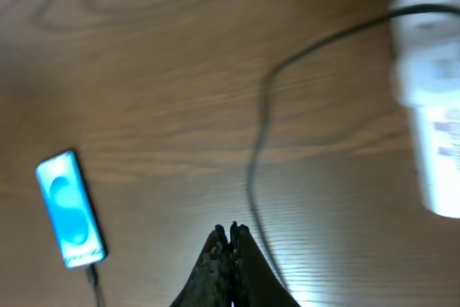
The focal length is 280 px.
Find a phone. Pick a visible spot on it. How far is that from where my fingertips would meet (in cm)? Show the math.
Where the fingertips would meet: pixel (220, 254), depth ≈ 9.5 cm
Phone: pixel (57, 170), depth ≈ 38.3 cm
Forward = object depth - fingertip depth = 38.3 - 9.5 = 28.8 cm
Right of the fingertips ≈ -22.7 cm
Down from the fingertips ≈ -0.9 cm
Distance = sqrt(forward^2 + right^2 + down^2) = sqrt(28.8^2 + (-22.7)^2 + (-0.9)^2) = 36.7 cm
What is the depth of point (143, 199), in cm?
35.8
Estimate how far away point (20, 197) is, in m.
0.42
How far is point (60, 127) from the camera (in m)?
0.39
